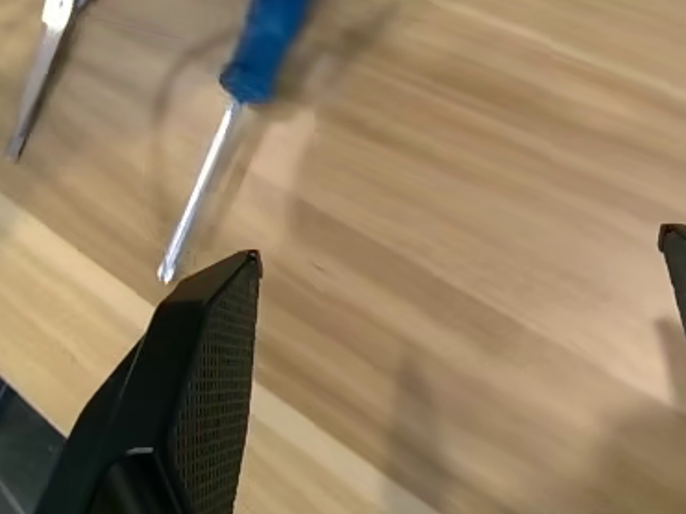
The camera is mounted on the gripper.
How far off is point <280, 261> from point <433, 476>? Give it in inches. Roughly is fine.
I get 3 in.
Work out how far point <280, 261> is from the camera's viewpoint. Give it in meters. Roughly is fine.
Depth: 0.23 m.
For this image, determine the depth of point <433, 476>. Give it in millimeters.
Point <433, 476> sits about 199 mm away.
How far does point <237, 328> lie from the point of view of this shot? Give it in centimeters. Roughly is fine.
Depth: 12 cm.
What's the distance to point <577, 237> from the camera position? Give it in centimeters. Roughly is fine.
Roughly 20 cm from the viewpoint.
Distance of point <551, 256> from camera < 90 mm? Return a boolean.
False
